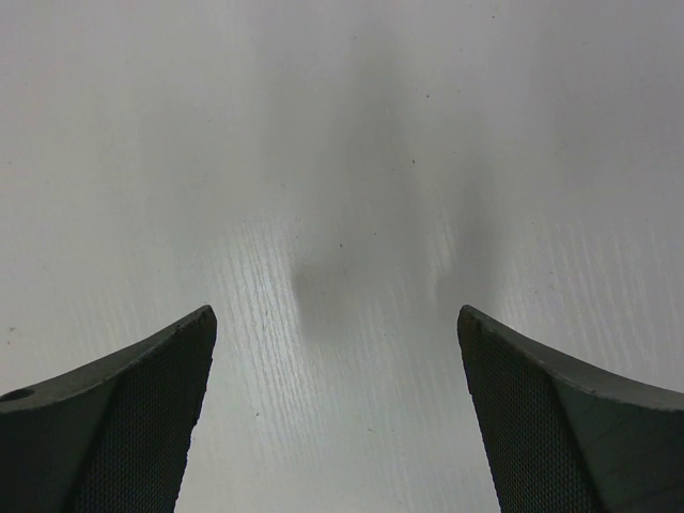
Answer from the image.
Could you estimate how far the spot at [255, 93] is from the camera, in centimetres? A rough figure will do. Answer in JSON. -> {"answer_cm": 19}
For this photo, is the spot at [483, 351] or the spot at [638, 235] closer to the camera? Answer in JSON. -> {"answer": "spot at [483, 351]"}
In this picture, how far from the camera is the spot at [591, 179], in centimetres? A rough figure will do. Answer in JSON. -> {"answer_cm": 17}
Is the spot at [611, 71] less than 12 centimetres away from where the picture was taken? Answer in JSON. -> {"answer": false}
How far into the scene is the spot at [471, 456], counting from the camera, in centimetres? A rough figure will do. Answer in JSON. -> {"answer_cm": 19}
distance from camera to the spot at [246, 312], in centimetres? A rough figure will do. Answer in JSON. -> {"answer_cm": 20}
